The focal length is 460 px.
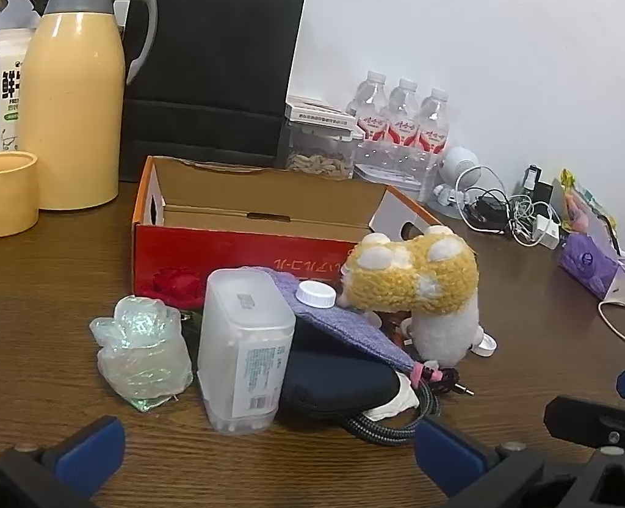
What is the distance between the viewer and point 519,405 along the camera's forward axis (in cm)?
35.3

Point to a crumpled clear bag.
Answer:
(143, 353)

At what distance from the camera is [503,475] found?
0.261 feet

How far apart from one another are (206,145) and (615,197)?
40.56 inches

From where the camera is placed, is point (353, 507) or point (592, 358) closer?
point (353, 507)

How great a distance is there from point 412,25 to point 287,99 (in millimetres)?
293

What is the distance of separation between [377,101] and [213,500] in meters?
0.722

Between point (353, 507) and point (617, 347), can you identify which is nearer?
point (353, 507)

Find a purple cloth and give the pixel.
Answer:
(336, 320)

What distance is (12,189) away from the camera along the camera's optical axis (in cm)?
41.3

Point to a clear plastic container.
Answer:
(243, 353)

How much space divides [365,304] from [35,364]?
0.810ft

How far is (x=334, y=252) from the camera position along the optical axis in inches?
15.64

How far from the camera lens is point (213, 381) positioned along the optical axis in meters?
0.257

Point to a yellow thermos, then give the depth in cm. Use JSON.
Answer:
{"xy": [72, 96], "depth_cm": 45.9}

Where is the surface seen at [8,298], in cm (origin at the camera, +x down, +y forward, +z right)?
(3.3, 33.1, -26.3)

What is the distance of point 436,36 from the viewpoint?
0.774 meters

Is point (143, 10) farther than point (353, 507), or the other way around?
point (143, 10)

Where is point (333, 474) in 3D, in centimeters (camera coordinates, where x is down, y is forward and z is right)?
(13.1, 25.1, 1.5)

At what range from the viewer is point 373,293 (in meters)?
0.330

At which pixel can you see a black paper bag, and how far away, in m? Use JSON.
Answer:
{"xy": [213, 83], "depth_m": 0.634}

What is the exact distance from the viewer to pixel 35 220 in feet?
1.528

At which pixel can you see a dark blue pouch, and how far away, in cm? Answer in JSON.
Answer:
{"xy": [336, 381], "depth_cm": 26.2}
